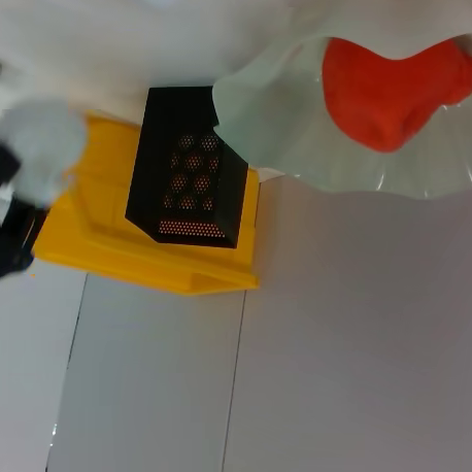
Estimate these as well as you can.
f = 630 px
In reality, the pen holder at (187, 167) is 9.1 centimeters wide.
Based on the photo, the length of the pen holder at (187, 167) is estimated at 13.2 centimeters.
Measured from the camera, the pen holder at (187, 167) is 46.7 centimeters away.
